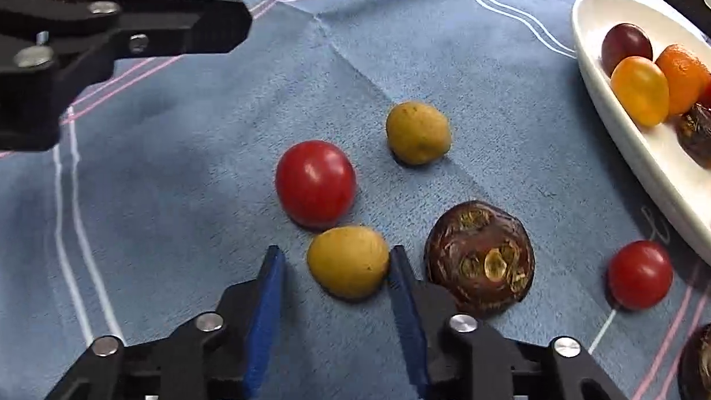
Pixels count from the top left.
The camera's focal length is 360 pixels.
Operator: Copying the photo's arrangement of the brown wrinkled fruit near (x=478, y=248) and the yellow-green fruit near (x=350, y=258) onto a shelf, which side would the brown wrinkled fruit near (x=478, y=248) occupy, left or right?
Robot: right
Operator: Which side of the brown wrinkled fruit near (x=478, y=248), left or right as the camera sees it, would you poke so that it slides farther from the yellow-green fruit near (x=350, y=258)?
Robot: left
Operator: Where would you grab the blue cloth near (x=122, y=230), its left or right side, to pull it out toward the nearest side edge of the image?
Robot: left
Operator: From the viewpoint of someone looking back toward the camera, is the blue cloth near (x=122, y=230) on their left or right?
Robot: right
